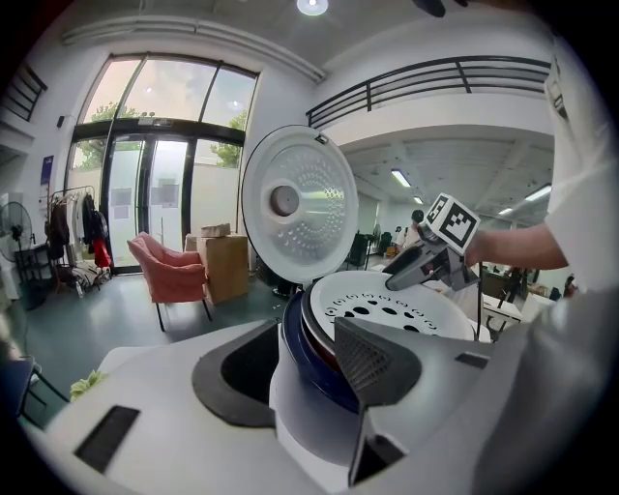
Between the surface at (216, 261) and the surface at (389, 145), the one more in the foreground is the surface at (216, 261).
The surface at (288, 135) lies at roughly eighteen centimetres from the camera.
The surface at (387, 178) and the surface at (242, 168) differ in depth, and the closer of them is the surface at (242, 168).
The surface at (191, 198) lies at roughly one hundred eighty-seven centimetres from the camera.
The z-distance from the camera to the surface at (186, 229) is one hundred ninety-two centimetres.
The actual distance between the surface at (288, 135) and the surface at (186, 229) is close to two hundred fifty-five centimetres.
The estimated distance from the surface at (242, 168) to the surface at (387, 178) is three hundred thirty centimetres.
